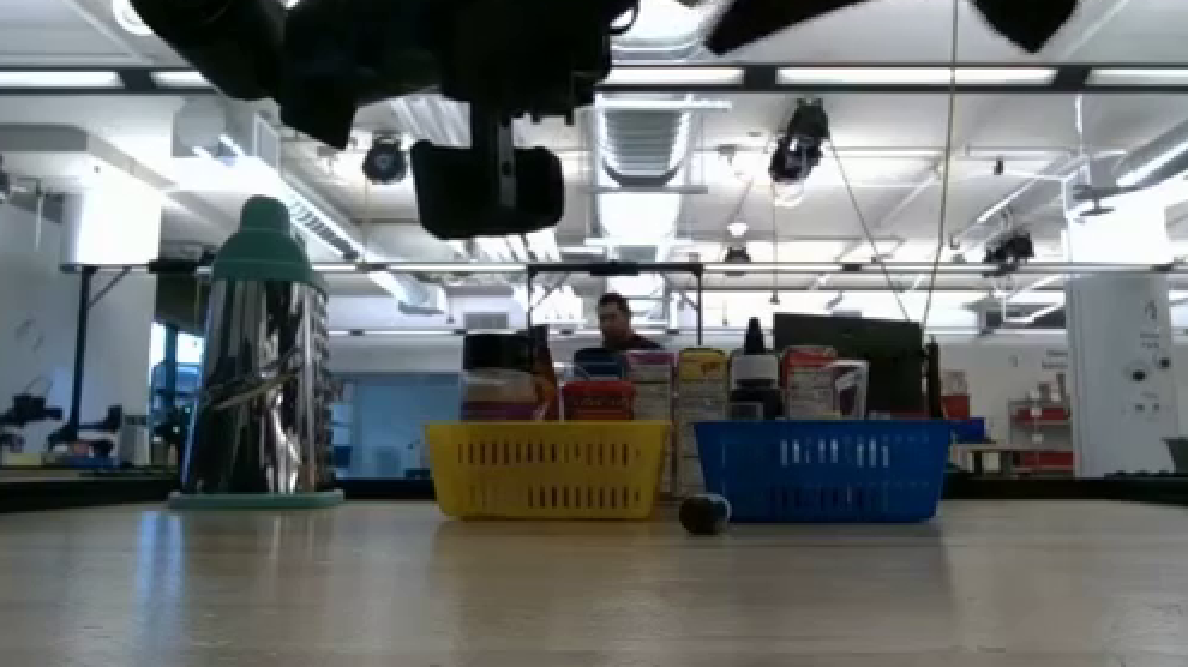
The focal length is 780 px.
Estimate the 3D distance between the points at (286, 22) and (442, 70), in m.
0.120
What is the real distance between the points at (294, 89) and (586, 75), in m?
0.143
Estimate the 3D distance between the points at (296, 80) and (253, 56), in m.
0.024
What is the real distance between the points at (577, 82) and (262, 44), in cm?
15.4
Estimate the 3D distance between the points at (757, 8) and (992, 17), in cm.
8.6
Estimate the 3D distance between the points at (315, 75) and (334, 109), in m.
0.025
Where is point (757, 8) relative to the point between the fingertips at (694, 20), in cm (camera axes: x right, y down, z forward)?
2.0, 0.7, -2.5
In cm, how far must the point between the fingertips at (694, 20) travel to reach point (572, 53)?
5.0
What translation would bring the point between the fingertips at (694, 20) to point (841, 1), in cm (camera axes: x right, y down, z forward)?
5.1, 0.4, -2.4
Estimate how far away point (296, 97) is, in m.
0.382
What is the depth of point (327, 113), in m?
0.395
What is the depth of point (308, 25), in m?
0.360
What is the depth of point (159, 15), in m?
0.356
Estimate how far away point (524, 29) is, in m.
0.283
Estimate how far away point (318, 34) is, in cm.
35.6
